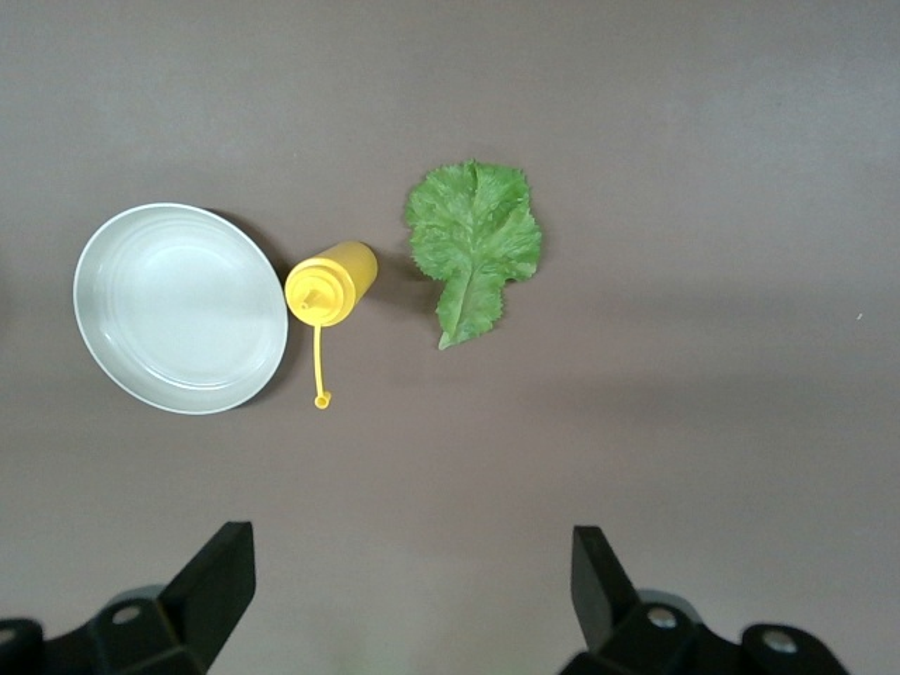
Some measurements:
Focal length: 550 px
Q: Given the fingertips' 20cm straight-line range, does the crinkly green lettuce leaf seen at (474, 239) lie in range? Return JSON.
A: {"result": false}
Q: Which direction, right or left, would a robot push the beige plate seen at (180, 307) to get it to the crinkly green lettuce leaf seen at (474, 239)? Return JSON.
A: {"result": "right"}
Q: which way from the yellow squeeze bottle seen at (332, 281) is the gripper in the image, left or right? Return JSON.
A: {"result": "right"}
